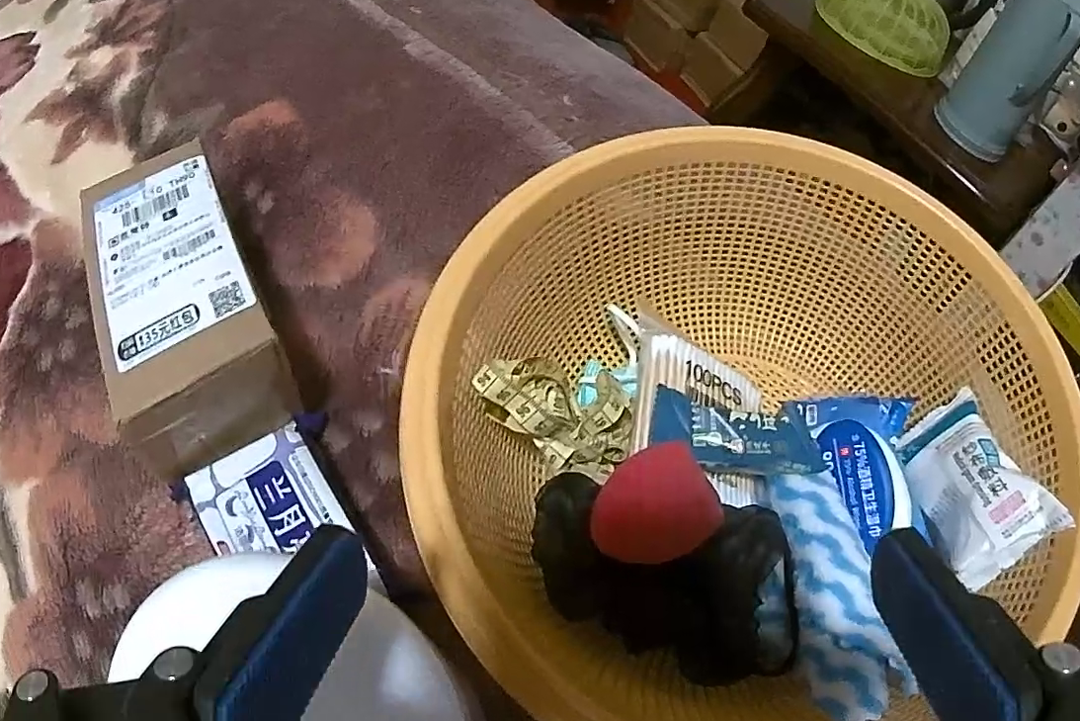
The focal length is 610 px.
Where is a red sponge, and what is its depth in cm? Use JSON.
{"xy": [655, 501], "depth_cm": 19.6}
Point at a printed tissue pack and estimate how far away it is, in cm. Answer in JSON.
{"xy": [273, 501], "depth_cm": 24.0}
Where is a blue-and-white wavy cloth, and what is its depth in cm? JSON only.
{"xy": [831, 611], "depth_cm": 20.8}
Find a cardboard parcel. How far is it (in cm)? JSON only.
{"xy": [177, 303], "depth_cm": 22.3}
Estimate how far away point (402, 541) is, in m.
0.27
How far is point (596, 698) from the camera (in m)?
0.17
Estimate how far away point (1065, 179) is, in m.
0.61
